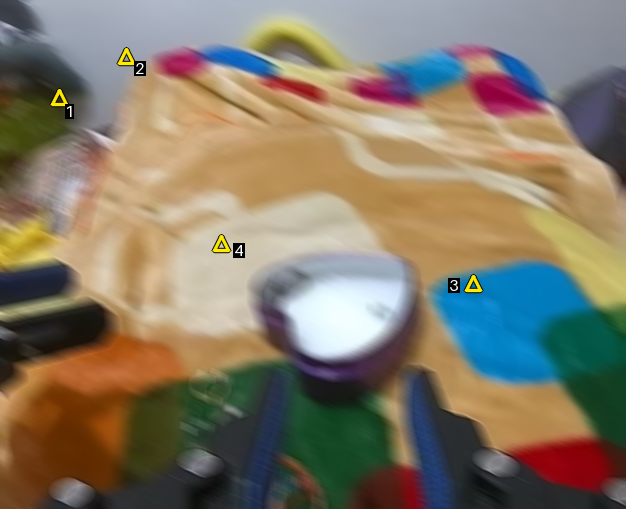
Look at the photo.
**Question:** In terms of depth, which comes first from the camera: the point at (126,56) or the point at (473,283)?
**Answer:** The point at (473,283)

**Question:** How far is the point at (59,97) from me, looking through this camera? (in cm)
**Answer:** 158.0 cm

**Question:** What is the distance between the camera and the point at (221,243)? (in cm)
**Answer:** 36.7 cm

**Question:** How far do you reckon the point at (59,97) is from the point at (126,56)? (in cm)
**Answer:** 40.1 cm

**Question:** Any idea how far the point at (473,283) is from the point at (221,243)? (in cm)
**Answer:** 21.0 cm

